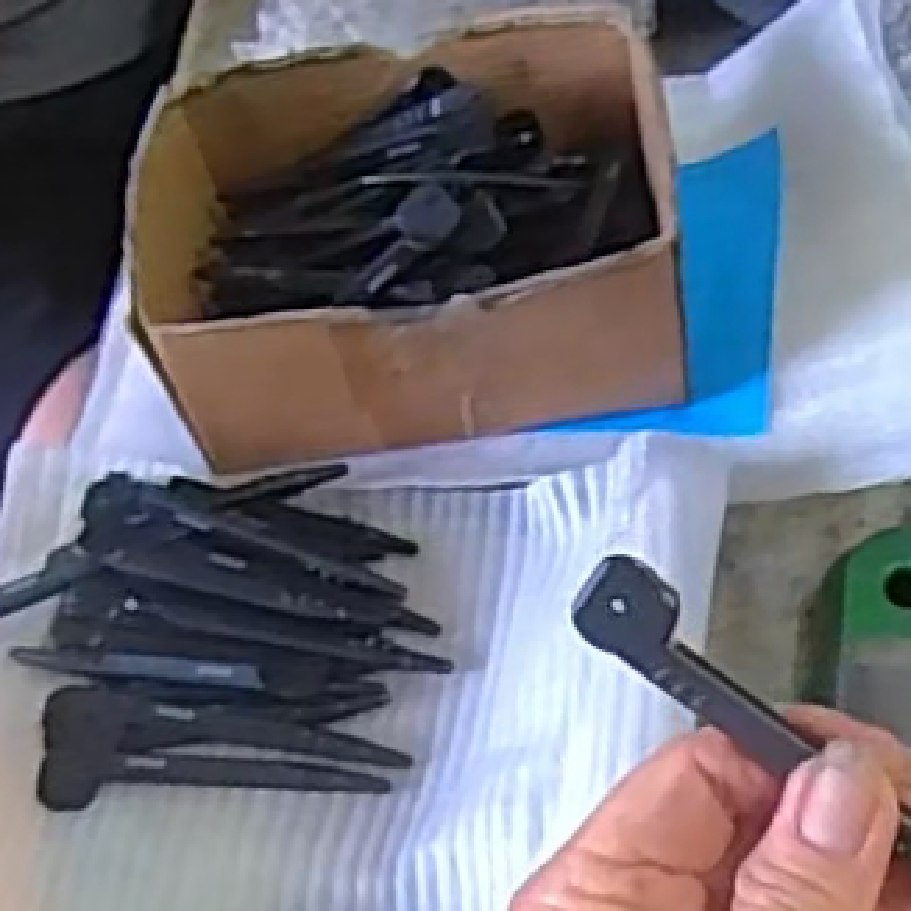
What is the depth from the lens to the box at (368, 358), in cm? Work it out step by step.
Edges: (126, 292), (676, 201)
Actual size across the view ≈ 18.2 cm
Size in pixels = √((676 − 126)² + (292 − 201)²) = 557 px
Focal length ≈ 1590 px
Distance from the camera = focal length × actual size ÷ size in pixels = 1590 × 18.2 ÷ 557 = 52.0 cm
